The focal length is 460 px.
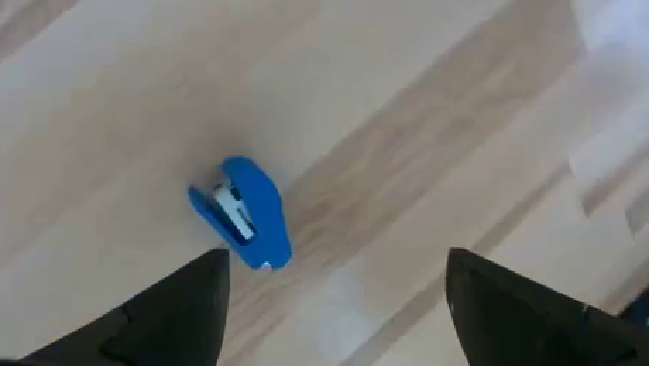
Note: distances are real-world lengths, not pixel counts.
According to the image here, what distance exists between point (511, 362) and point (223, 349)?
128mm

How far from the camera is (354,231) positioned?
0.618 ft

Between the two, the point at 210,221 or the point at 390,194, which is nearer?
the point at 210,221

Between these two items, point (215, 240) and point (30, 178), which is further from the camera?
point (215, 240)

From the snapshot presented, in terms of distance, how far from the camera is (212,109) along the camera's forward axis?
147 millimetres

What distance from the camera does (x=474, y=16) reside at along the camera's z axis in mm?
179

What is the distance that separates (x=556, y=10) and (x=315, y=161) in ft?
0.399

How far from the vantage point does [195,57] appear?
0.456 feet

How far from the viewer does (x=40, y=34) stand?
119mm

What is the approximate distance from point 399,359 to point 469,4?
0.165 metres

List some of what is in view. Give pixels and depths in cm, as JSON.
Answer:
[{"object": "small blue plastic staple remover", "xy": [243, 214], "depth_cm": 14.5}]

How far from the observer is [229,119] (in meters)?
0.150

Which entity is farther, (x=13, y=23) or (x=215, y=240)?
(x=215, y=240)

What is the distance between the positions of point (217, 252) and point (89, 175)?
62mm

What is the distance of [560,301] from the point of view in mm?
79

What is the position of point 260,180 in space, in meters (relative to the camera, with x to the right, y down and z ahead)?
(-0.021, -0.001, 0.145)

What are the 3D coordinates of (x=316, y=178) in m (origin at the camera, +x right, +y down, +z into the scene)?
(-0.003, -0.002, 0.172)

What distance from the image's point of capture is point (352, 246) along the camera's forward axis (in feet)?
0.626
